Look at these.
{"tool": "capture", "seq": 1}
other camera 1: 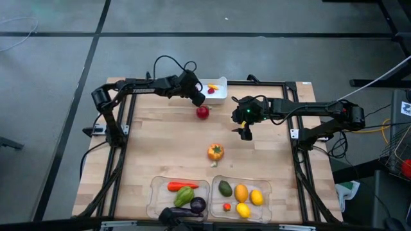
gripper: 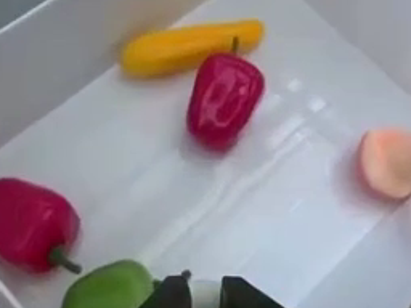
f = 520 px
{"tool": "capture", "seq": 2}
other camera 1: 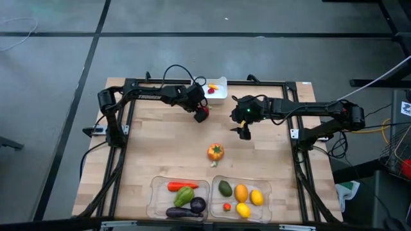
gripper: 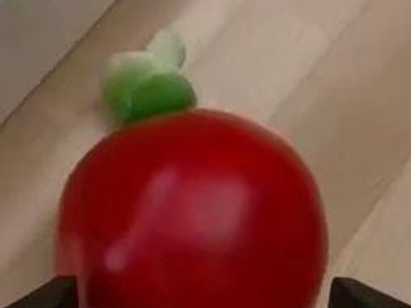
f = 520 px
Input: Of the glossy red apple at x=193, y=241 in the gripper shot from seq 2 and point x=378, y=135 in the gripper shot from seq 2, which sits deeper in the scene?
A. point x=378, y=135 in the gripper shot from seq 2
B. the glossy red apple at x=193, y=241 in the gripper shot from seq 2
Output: A.
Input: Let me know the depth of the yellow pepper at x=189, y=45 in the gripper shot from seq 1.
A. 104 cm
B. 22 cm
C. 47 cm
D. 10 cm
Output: B.
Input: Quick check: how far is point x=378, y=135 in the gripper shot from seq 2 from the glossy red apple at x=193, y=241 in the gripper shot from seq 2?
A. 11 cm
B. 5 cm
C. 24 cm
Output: A.
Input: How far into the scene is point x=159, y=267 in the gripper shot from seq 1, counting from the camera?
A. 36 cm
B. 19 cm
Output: B.
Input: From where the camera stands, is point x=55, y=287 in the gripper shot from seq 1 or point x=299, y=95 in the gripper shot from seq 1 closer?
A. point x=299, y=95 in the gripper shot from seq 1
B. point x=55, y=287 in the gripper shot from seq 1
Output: B.
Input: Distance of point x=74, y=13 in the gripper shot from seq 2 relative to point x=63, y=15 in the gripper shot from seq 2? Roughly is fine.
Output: 1 cm
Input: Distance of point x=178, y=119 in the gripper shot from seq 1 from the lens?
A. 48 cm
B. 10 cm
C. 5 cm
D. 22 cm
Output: D.
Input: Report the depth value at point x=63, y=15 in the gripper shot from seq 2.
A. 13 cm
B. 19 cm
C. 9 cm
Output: A.
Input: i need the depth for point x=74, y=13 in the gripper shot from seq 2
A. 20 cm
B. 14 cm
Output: B.
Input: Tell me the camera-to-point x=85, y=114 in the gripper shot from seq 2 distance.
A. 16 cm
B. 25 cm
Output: A.
